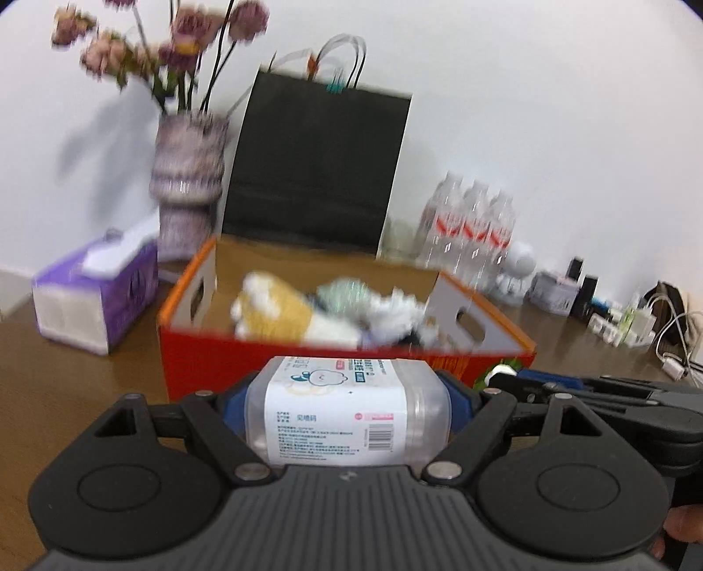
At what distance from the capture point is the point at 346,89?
44.5cm

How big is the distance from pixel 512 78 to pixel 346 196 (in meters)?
0.47

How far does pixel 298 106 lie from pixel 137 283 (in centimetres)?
34.6

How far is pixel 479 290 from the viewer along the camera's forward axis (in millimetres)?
678

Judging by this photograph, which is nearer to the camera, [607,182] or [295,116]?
[295,116]

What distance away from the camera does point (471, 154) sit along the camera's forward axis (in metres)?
0.60

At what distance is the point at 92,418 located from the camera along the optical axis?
17.6 centimetres

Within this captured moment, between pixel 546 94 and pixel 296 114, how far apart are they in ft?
1.86

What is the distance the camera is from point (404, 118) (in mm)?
451

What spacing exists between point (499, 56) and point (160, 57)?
2.098 ft

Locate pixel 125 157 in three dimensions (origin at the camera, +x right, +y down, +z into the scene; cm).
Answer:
(-46.0, -28.2, 51.4)

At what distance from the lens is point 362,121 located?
0.46m

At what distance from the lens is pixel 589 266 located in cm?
73.2

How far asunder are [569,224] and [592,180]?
0.14 metres

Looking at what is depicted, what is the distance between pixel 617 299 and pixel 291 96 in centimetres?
106.4

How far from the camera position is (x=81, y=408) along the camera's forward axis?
0.585ft

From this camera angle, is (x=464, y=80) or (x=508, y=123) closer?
(x=464, y=80)

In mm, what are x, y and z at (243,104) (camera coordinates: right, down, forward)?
(-192, -346, 502)

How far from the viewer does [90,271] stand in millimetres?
221

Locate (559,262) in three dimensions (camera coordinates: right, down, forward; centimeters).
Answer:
(53.8, -8.4, 71.6)

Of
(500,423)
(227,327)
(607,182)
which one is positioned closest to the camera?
(500,423)

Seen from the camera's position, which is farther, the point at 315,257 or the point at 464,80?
the point at 464,80

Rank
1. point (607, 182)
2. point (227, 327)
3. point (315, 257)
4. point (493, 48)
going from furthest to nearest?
point (607, 182), point (493, 48), point (315, 257), point (227, 327)
